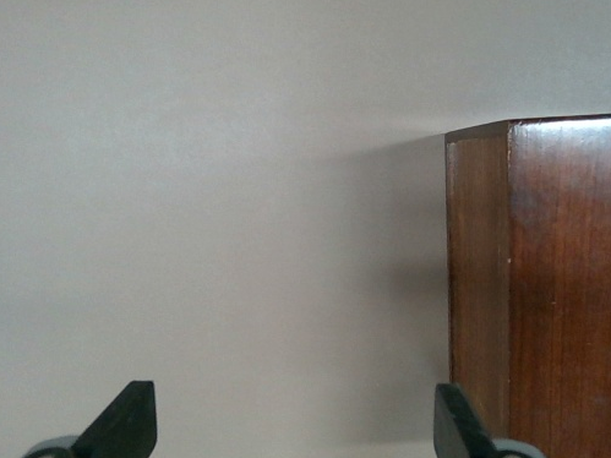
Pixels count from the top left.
quick check: the point at (322, 300) or the point at (474, 212) closer to cam?
the point at (474, 212)
Depth to the point at (309, 332), please. No need to be exact.
~62 cm
The point at (29, 4): how much farther than the point at (121, 419)? No need to be exact.
~45 cm
Give me the range from the camera to the point at (441, 216). No need to be exact.
~59 cm
Now find how far the point at (309, 332) is from the point at (29, 4). No need to be exact.
~52 cm
